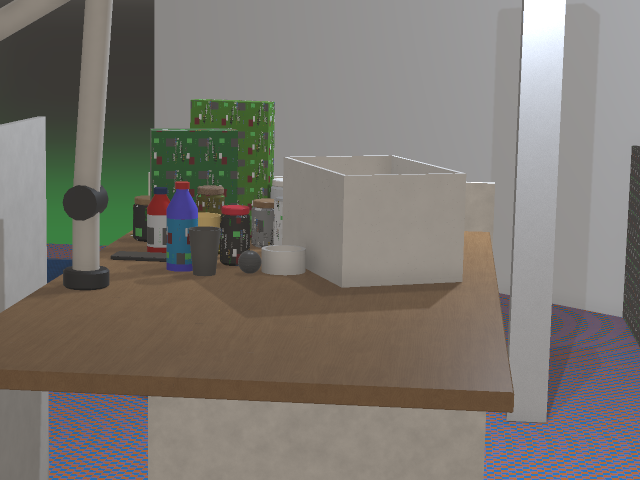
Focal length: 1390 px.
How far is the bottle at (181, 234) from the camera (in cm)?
285.7
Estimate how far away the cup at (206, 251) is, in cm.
278.0
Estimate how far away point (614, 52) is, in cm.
602.9
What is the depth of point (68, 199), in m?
2.624
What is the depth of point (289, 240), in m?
3.023
